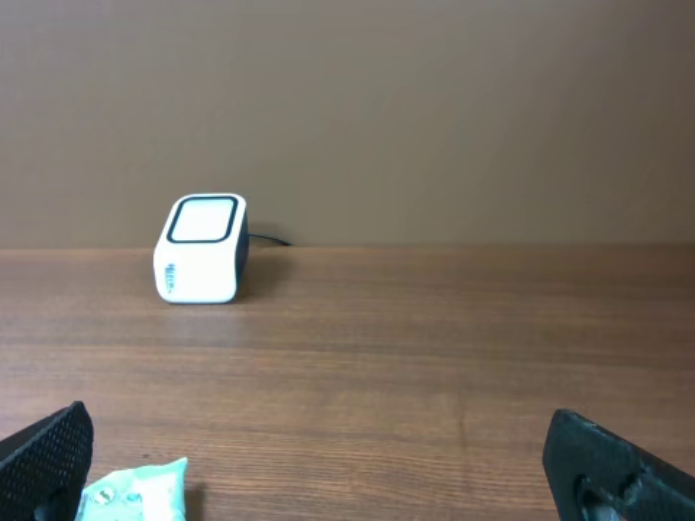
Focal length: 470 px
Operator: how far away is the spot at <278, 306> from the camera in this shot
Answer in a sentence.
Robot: The image puts the spot at <278, 306> at a depth of 49.9 cm.
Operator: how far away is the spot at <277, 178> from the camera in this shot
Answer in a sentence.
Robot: The image puts the spot at <277, 178> at a depth of 60.6 cm.
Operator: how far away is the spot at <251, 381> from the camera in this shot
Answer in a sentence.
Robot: The image puts the spot at <251, 381> at a depth of 39.2 cm.
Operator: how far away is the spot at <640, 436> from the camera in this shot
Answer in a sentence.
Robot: The image puts the spot at <640, 436> at a depth of 33.6 cm.
